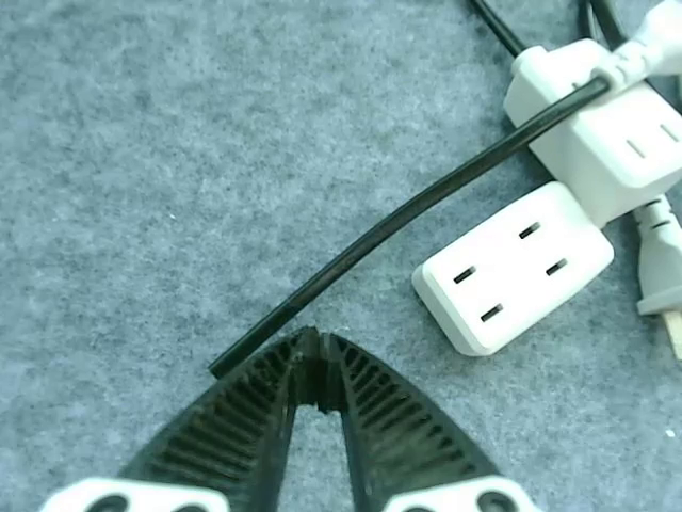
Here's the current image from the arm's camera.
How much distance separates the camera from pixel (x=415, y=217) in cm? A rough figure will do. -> ~13 cm
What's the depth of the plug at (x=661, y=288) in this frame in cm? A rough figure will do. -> ~13 cm
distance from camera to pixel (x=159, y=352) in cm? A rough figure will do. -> ~13 cm
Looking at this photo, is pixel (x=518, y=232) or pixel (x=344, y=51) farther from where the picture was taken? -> pixel (x=344, y=51)
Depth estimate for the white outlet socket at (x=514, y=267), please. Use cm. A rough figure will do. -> ~12 cm
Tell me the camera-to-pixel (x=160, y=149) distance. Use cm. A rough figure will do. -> ~14 cm
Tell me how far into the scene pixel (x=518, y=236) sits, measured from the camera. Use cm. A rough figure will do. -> ~12 cm
